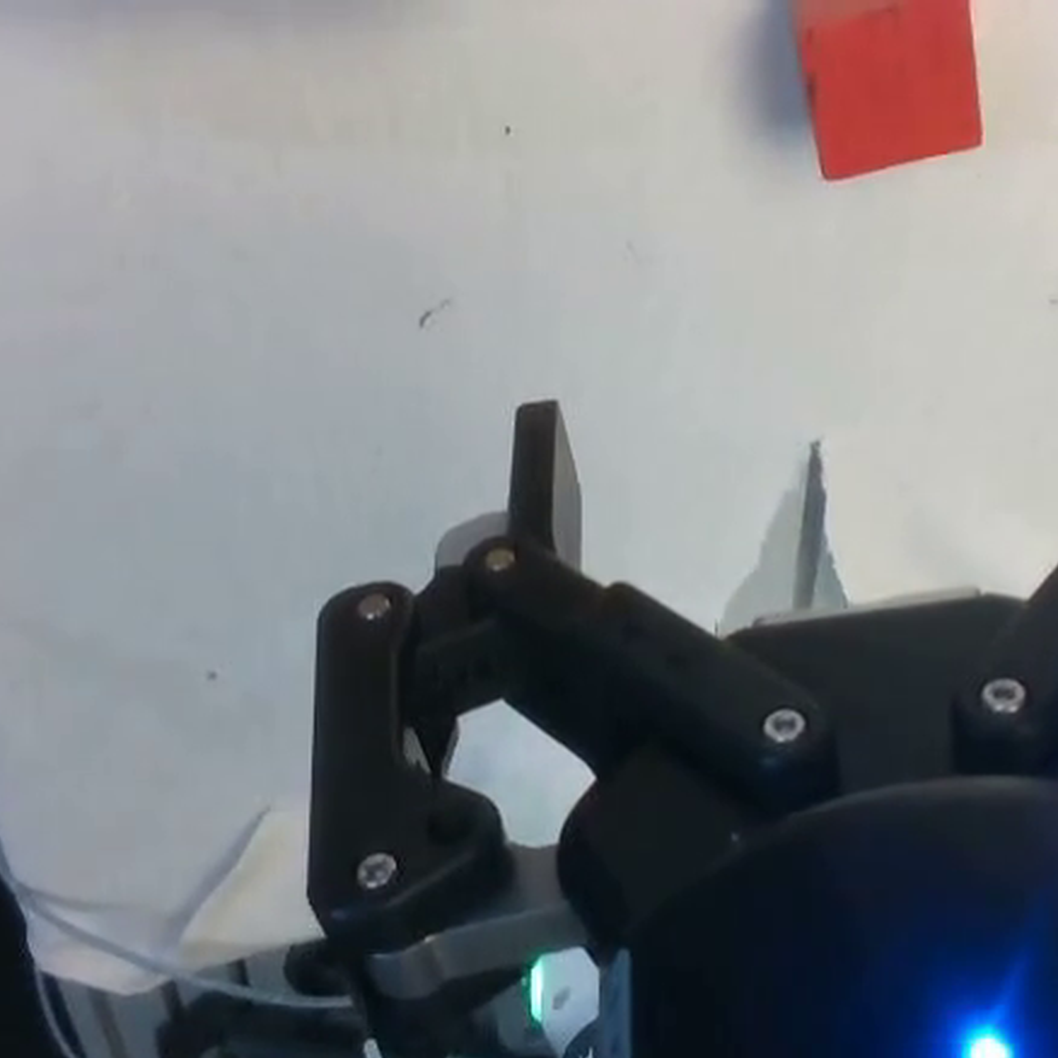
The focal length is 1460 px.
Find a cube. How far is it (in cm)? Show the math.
Location: (887, 88)
Endpoints: (806, 91), (976, 71)
Size in the image = √((976 - 806)² + (91 - 71)²) = 171 px
Actual size ≈ 4.9 cm
Depth = focal length × actual size / size in the image = 1460 × 4.9 / 171 = 41.8 cm
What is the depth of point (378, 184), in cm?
50.4
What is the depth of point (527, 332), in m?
0.541
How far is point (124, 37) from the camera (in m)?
0.473
